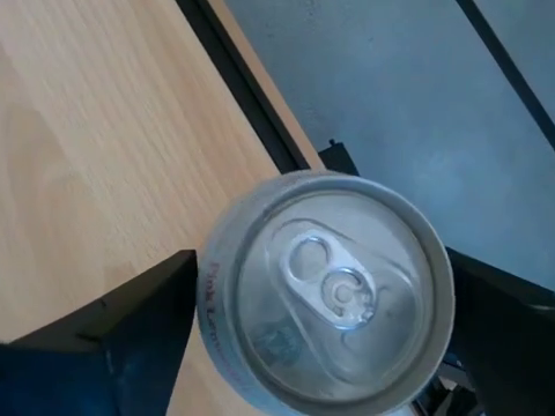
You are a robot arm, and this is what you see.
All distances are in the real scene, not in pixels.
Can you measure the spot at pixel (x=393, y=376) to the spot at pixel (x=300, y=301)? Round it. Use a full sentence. Between the spot at pixel (x=393, y=376) and the spot at pixel (x=300, y=301), the distance is 3 cm.
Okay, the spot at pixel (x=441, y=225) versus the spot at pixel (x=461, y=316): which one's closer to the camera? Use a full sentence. Between the spot at pixel (x=441, y=225) and the spot at pixel (x=461, y=316), the one that comes first in depth is the spot at pixel (x=461, y=316).
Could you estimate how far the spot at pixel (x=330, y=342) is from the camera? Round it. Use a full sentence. The picture puts the spot at pixel (x=330, y=342) at a depth of 8 cm.
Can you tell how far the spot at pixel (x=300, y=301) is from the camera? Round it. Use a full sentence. Looking through the camera, the spot at pixel (x=300, y=301) is about 8 cm away.
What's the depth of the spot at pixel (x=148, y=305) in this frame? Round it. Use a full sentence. The spot at pixel (x=148, y=305) lies at roughly 7 cm from the camera.
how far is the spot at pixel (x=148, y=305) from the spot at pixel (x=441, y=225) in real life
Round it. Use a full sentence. Going straight from the spot at pixel (x=441, y=225) to the spot at pixel (x=148, y=305) covers 120 cm.
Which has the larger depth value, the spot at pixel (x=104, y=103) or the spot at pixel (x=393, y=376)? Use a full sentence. Between the spot at pixel (x=104, y=103) and the spot at pixel (x=393, y=376), the more distant from the lens is the spot at pixel (x=104, y=103).
